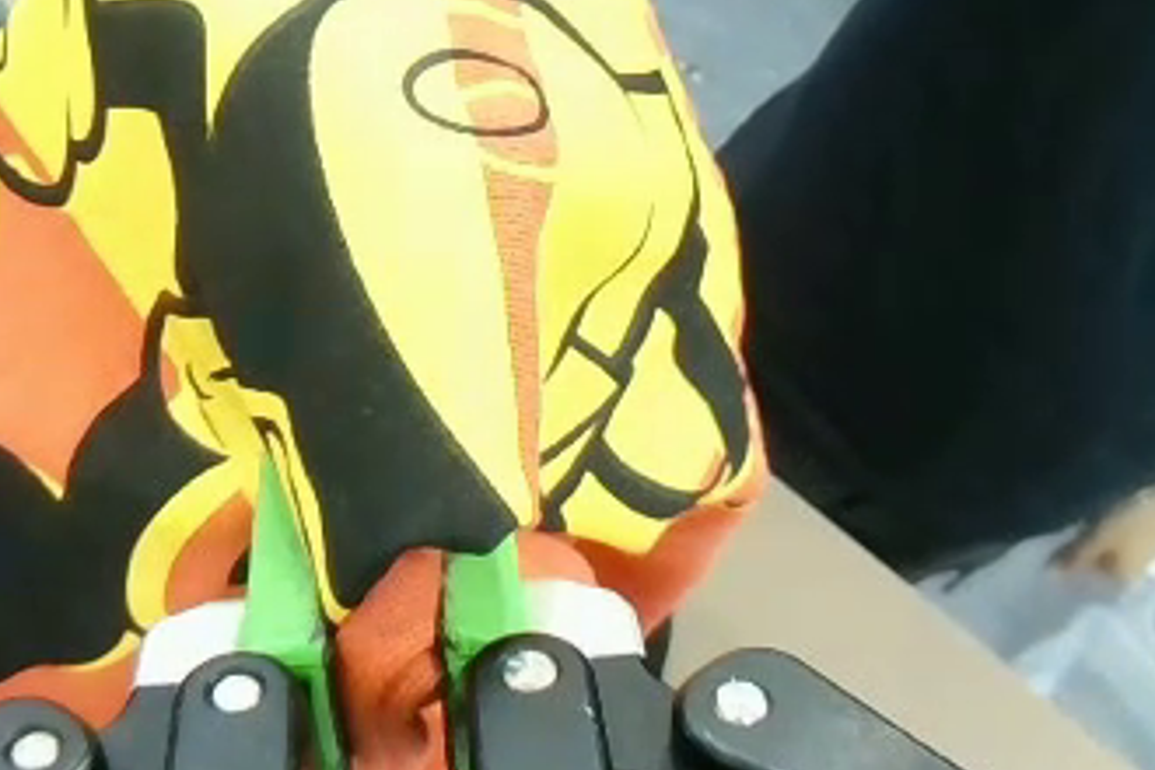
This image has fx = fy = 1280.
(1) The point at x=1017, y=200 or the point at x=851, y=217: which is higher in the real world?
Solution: point at x=1017, y=200
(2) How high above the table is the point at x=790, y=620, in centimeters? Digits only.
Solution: 0
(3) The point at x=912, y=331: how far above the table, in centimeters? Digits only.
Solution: 6
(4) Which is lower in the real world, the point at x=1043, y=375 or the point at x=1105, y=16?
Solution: point at x=1043, y=375
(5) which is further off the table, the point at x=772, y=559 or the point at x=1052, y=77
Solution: point at x=1052, y=77
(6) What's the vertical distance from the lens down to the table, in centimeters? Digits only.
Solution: 54
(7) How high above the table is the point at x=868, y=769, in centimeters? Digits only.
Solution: 46
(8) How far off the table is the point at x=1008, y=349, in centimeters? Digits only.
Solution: 10
